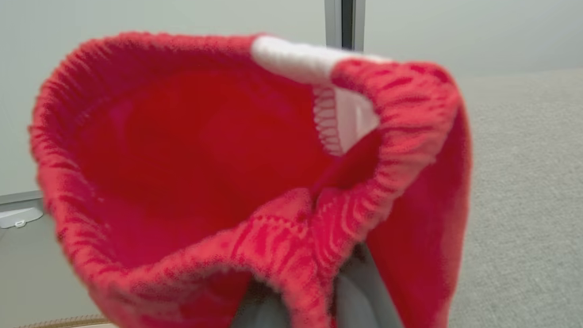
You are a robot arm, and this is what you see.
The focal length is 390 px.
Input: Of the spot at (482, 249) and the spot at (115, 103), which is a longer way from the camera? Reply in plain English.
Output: The spot at (482, 249) is farther.
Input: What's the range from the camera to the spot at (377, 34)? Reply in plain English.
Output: It's roughly 29.0 in from the lens.
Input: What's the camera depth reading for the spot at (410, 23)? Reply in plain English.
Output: Looks like 28.7 in.
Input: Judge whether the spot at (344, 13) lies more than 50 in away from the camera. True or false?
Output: false
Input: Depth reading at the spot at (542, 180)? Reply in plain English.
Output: Approximately 11.8 in.
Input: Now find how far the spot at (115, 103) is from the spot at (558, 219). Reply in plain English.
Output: Looks like 11.6 in.
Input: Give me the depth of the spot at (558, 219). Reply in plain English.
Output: Roughly 10.4 in from the viewpoint.
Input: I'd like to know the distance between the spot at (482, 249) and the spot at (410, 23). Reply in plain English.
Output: Roughly 22.8 in.
